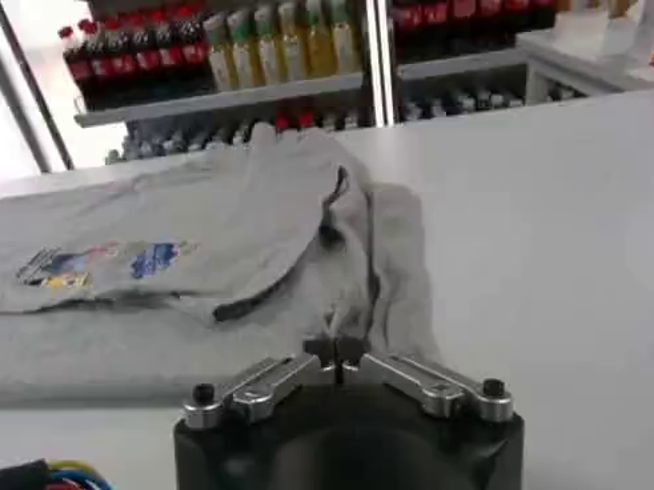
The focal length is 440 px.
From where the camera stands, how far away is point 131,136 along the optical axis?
5.353 ft

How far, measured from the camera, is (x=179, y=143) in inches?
55.59

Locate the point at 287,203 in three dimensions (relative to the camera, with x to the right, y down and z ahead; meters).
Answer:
(-0.037, -0.038, 0.407)

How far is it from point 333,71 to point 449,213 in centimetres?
101.8

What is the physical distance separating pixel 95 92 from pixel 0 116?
1.074 m

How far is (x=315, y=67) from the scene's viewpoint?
126.3 cm

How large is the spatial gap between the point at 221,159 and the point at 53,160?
1977mm

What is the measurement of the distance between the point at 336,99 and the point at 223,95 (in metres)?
0.382

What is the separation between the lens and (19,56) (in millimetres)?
1189

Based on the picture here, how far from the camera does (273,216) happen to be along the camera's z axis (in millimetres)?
389

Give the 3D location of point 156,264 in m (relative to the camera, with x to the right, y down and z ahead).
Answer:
(-0.135, 0.015, 0.347)

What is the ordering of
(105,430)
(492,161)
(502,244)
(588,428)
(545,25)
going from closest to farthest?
(588,428)
(105,430)
(502,244)
(492,161)
(545,25)

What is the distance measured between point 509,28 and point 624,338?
1214 mm

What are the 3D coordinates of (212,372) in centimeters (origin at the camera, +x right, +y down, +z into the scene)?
(-6.1, 6.7, 23.1)

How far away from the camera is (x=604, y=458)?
6.93 inches

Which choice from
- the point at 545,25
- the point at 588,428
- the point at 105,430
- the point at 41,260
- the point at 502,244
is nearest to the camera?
the point at 588,428

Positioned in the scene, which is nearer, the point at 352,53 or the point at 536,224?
the point at 536,224

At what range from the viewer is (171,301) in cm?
29.8

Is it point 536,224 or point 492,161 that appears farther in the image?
point 492,161

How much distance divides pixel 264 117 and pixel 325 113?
0.222m

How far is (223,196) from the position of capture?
453mm

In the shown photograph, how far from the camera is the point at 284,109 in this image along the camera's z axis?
4.809 ft
